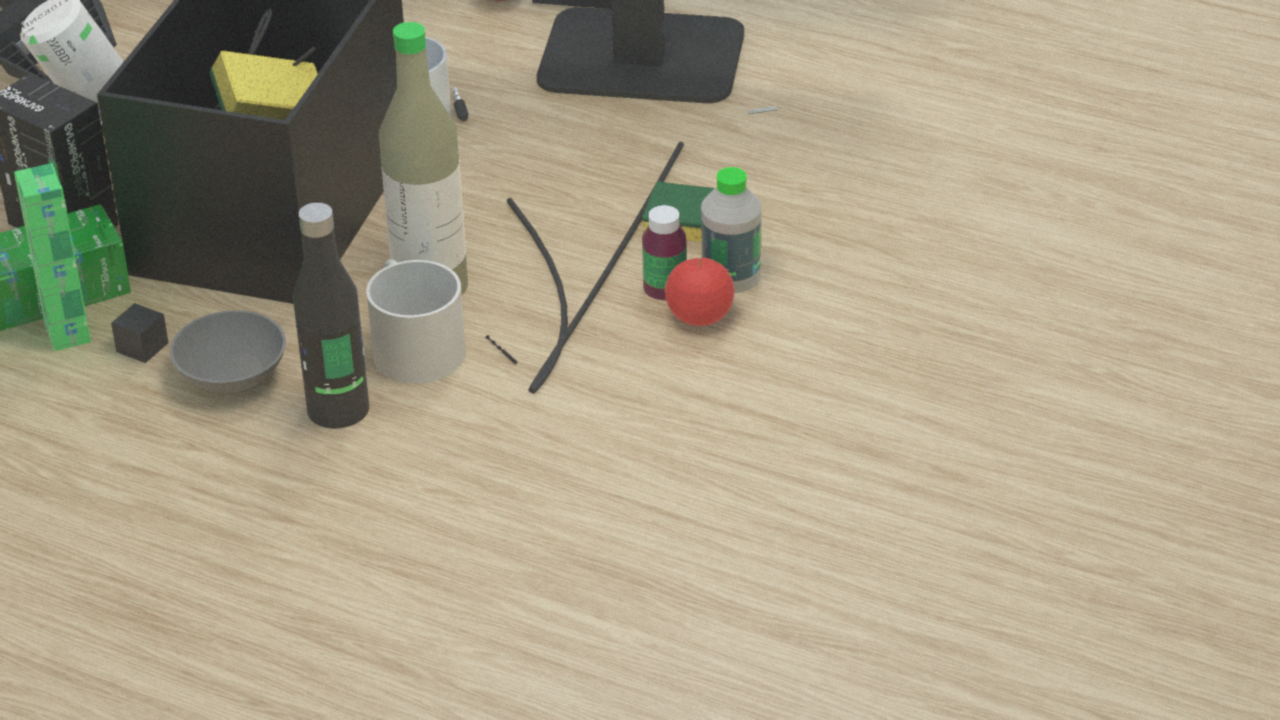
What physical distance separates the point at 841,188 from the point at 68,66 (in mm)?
821

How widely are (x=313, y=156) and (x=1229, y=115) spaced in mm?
1010

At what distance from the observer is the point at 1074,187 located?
2823mm

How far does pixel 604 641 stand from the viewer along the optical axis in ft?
7.590

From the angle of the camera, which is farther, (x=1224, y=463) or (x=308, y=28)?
(x=308, y=28)

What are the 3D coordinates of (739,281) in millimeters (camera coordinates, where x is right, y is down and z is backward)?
(100, -79, -2684)

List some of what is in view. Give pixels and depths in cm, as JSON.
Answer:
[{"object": "mug", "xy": [416, 321], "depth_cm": 254.3}, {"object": "monitor", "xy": [641, 53], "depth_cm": 299.4}]

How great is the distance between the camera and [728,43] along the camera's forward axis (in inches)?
119.54

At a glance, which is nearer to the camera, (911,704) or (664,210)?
(911,704)

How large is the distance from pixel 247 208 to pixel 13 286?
9.64 inches

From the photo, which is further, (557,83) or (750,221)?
(557,83)

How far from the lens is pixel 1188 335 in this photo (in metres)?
2.626

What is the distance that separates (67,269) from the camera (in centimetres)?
258.8

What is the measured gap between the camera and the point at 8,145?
2725mm

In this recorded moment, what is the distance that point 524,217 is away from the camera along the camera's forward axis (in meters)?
2.788

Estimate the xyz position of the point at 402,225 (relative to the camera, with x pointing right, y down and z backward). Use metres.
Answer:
(-0.233, -0.132, -2.626)

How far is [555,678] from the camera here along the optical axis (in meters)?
2.280

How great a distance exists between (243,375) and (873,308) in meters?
0.625
